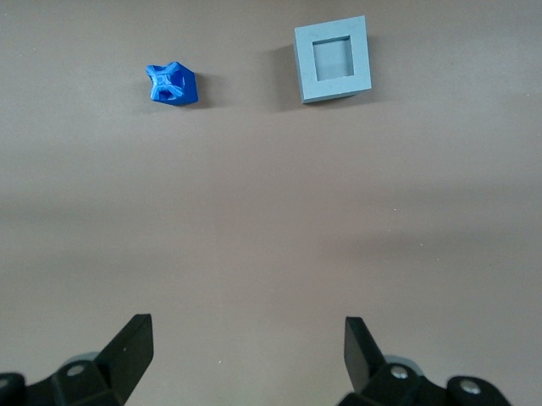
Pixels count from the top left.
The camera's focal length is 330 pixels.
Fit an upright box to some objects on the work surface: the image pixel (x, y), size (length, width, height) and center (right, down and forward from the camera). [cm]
1. blue plastic object: [174, 84]; [5.0, 4.8, 8.6]; [-13.6, -16.7, 47.0] cm

